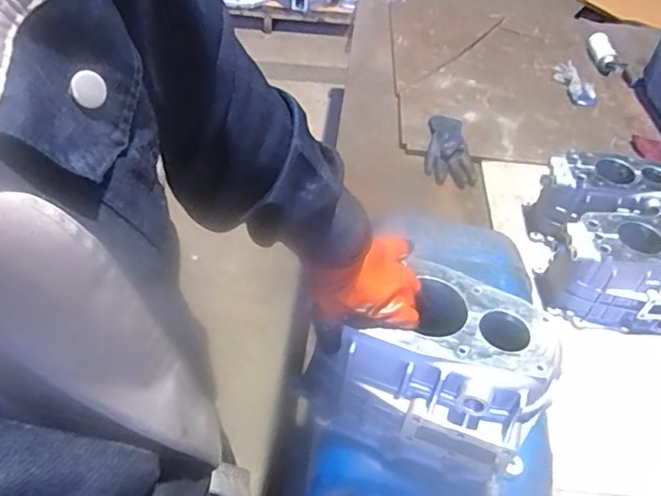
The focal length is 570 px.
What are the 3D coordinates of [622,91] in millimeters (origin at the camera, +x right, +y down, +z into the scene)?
(836, -448, 1655)

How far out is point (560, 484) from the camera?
2.796 feet

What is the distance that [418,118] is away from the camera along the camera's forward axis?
1464mm

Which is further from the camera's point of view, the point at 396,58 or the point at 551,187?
the point at 396,58

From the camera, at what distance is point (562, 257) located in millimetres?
1037

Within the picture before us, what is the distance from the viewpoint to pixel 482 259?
87.5 cm

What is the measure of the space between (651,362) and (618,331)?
0.240ft

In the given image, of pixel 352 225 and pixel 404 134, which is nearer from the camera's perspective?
pixel 352 225

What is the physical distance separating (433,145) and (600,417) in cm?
72.0

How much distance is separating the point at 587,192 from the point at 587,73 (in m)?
0.786

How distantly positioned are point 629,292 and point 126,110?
3.212 ft

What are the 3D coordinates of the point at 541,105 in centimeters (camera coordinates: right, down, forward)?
(55.2, -37.2, 150.5)

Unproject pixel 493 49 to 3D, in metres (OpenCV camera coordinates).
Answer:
(0.495, -0.601, 1.744)

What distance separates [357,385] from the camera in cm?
59.7

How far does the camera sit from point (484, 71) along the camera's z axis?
1657mm

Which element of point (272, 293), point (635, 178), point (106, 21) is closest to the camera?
point (106, 21)

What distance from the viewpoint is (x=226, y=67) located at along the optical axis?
0.350 meters

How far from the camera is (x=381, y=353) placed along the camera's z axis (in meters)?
0.561

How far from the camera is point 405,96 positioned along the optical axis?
155.5 cm

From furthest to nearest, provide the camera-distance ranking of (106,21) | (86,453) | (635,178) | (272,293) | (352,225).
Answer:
(272,293), (635,178), (352,225), (106,21), (86,453)

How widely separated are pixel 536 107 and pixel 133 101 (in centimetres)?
143.6

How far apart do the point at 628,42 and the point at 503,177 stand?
0.912 m

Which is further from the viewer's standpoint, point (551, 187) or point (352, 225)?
point (551, 187)
